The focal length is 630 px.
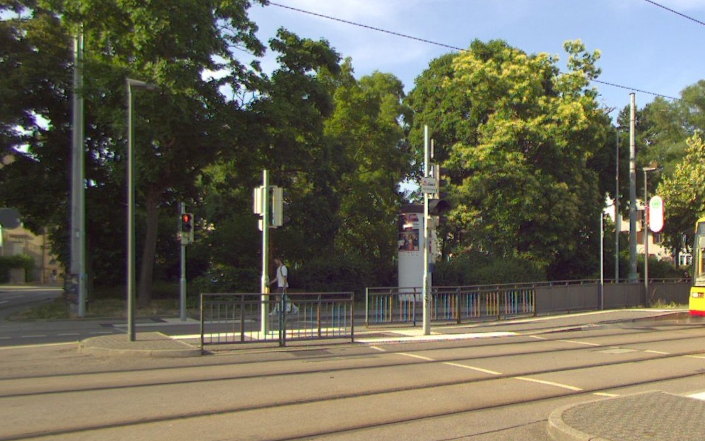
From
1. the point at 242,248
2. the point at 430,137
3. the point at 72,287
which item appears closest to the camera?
the point at 72,287

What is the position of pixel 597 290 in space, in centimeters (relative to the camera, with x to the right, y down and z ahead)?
(790, 216, 1942)

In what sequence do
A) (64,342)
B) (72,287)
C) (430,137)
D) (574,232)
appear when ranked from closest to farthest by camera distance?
(64,342) → (72,287) → (574,232) → (430,137)

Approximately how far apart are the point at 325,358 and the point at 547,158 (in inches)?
958

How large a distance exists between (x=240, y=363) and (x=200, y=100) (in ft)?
36.2

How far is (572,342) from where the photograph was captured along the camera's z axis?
11534 mm

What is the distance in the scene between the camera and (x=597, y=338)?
12.2m

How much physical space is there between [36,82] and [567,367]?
72.9ft

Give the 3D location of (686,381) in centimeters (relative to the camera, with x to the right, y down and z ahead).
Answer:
(410, 190, 723)

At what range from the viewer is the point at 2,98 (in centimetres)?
2196

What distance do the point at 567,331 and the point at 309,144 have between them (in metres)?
11.5

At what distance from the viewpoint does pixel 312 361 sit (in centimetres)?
932

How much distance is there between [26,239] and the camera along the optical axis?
7888 centimetres

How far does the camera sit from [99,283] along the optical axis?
31014mm

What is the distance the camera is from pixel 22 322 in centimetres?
1735

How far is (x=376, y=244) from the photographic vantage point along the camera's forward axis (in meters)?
35.5

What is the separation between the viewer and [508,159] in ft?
91.4

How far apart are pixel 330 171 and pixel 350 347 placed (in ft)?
54.9

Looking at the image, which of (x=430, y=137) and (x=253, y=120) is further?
(x=430, y=137)

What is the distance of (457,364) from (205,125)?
44.9 feet

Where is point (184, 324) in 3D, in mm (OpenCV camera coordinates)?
(-4022, 2441, 15791)

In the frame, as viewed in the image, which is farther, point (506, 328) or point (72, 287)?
point (72, 287)
